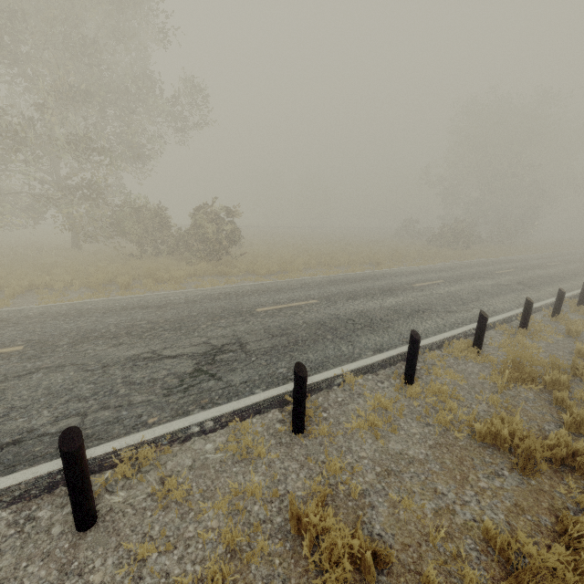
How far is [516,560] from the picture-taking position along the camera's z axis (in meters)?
2.78

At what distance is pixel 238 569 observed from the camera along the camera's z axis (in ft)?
8.55

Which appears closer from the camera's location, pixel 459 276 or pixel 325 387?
pixel 325 387

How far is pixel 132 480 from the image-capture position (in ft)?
11.1

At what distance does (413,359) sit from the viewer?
5.41 m

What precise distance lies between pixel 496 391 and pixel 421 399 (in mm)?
1609

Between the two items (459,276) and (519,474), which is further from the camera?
(459,276)

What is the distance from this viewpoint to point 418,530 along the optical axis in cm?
299

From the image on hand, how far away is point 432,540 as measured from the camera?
9.38 feet

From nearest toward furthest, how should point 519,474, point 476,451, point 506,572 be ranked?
point 506,572
point 519,474
point 476,451

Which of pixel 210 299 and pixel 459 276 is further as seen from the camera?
pixel 459 276

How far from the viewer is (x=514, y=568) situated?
8.90ft

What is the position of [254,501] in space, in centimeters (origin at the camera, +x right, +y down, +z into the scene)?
(-42, 231, 323)

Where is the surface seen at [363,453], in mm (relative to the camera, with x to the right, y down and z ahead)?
(963, 2178, 3926)

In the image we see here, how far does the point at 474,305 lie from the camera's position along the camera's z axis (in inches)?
401

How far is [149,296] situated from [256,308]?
4.04 metres

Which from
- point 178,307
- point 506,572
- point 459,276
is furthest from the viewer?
point 459,276

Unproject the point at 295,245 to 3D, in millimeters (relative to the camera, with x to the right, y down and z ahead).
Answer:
(284, -4182, 25984)

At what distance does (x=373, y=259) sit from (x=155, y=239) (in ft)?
43.4

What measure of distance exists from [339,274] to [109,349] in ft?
36.6

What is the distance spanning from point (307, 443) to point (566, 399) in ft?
15.2

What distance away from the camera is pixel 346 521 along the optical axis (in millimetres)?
3053
